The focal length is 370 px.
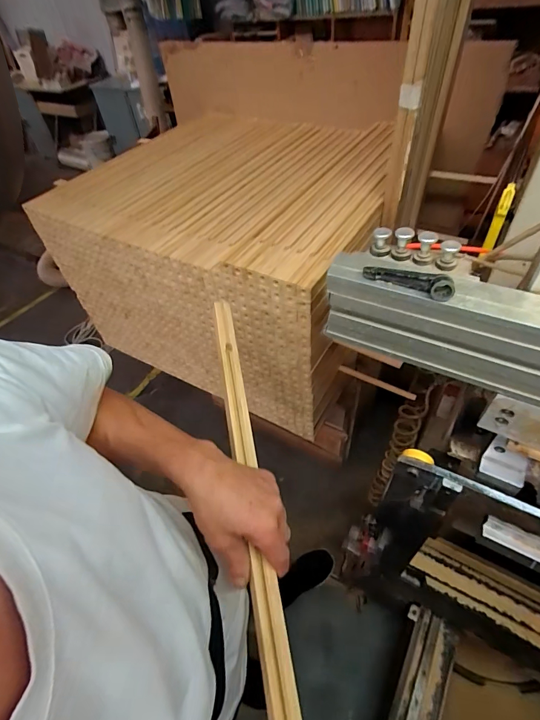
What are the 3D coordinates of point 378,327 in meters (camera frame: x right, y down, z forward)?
(0.128, -0.038, 0.440)

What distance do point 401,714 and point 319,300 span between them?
0.972 metres

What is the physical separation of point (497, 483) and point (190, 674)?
448 millimetres

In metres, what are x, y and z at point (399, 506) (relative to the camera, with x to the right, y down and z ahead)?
(0.227, 0.256, 0.649)

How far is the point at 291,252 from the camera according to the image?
0.625m

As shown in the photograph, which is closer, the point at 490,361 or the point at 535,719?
the point at 490,361

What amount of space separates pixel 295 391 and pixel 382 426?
34.19 inches

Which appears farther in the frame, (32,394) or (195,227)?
(195,227)

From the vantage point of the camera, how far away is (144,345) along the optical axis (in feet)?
3.771

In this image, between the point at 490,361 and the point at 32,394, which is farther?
the point at 490,361

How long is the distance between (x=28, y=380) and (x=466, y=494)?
0.542m

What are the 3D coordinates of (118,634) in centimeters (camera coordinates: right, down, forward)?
(-8.8, 15.9, 21.4)

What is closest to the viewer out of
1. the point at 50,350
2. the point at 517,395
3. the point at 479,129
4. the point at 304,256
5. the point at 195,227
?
the point at 50,350

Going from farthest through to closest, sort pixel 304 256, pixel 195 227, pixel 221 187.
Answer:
pixel 221 187
pixel 195 227
pixel 304 256

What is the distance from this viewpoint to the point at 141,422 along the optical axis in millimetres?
411

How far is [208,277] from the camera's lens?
2.237 ft

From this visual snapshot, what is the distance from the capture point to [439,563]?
2.785 feet

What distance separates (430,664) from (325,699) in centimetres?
42.4

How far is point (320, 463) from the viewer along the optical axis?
170.9cm

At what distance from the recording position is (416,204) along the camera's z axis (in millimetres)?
961

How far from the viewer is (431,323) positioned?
39.4 centimetres

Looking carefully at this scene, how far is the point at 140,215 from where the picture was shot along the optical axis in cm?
85.2

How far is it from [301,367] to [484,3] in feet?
7.643
